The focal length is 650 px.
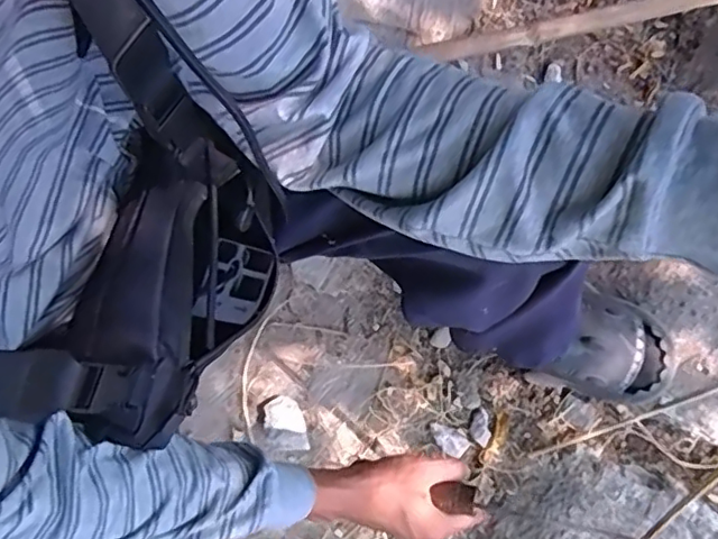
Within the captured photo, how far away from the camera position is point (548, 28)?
943mm

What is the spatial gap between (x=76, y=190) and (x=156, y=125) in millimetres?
151

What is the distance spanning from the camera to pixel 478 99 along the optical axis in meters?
0.352

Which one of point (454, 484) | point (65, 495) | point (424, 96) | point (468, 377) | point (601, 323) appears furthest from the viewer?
point (468, 377)

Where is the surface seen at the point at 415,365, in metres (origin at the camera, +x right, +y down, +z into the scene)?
(0.082, 0.138, 0.934)

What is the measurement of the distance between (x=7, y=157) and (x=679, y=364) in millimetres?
806

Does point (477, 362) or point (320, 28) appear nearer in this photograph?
point (320, 28)

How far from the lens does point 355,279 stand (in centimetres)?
95.6

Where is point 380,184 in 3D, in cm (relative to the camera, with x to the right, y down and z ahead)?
(1.3, -5.1, 38.7)

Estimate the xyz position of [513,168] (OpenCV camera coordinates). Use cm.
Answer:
(8.0, -5.2, 33.4)

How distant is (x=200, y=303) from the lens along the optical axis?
44.6 centimetres

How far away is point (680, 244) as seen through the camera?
326 millimetres

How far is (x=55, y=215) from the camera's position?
1.583 feet

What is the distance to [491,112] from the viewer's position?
0.346m

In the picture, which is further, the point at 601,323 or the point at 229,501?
the point at 601,323

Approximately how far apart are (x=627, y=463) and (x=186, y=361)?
681 millimetres

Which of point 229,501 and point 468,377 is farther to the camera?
point 468,377

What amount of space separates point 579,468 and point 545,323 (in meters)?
0.313

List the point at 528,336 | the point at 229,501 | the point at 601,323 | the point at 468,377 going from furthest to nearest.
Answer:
the point at 468,377, the point at 601,323, the point at 528,336, the point at 229,501

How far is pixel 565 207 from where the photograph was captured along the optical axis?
1.107 feet

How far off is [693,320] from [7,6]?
858 mm

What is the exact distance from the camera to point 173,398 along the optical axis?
0.452m

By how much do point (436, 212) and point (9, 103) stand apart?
0.875 feet
